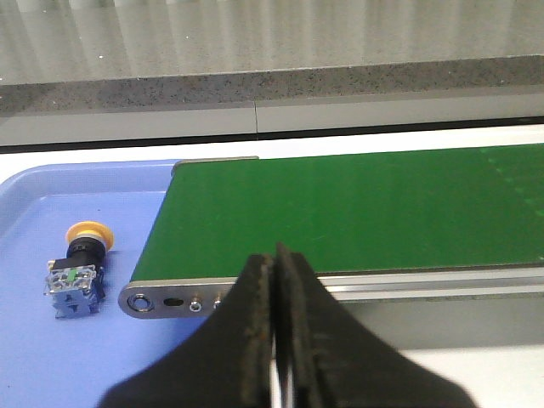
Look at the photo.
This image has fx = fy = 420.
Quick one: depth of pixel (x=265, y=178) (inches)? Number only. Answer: 14.0
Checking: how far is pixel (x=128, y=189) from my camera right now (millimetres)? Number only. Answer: 471
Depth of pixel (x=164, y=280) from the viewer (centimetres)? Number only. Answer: 26.2
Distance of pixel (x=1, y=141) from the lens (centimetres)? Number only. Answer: 58.2
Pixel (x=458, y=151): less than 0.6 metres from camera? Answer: yes
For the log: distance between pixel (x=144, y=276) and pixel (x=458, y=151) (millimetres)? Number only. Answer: 281
